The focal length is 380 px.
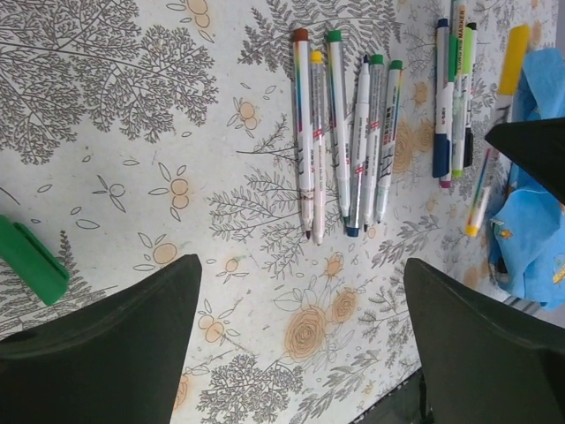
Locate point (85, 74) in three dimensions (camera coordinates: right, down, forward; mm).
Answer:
(-88, -61, 176)

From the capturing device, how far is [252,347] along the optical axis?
253 mm

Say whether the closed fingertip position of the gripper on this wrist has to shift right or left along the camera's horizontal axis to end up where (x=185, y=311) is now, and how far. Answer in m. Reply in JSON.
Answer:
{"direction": "left", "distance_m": 0.042}

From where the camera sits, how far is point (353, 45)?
0.896 feet

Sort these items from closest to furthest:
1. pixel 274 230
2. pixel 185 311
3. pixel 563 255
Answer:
pixel 185 311
pixel 274 230
pixel 563 255

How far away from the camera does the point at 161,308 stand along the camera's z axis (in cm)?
11.1

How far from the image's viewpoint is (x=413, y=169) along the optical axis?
0.34 meters

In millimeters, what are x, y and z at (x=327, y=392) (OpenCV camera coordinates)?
(37, 148, 306)

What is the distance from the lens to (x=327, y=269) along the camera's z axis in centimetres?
28.6

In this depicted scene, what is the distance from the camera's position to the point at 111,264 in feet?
0.63

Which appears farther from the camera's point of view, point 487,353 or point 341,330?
point 341,330

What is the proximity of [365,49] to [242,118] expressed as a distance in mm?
121

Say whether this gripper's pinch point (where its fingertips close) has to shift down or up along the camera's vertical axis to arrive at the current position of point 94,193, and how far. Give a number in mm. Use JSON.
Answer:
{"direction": "up", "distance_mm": 29}

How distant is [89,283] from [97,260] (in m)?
0.01

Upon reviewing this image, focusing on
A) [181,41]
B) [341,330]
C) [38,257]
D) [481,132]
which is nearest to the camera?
[38,257]

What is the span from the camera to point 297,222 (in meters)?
0.26

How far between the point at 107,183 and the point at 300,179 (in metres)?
0.12

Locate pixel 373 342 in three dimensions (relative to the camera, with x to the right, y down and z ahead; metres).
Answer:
(0.083, 0.118, 0.336)

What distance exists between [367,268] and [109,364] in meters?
0.26

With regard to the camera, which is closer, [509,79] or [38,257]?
[38,257]

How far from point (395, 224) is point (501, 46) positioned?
0.26 m

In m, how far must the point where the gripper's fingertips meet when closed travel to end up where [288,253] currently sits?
0.11

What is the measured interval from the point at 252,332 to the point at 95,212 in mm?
124

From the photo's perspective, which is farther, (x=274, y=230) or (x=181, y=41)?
(x=274, y=230)

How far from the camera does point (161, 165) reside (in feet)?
0.66

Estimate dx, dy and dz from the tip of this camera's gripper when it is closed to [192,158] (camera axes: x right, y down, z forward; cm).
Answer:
(-5.7, -4.9, 6.3)

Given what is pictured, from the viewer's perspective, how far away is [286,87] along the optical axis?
243mm
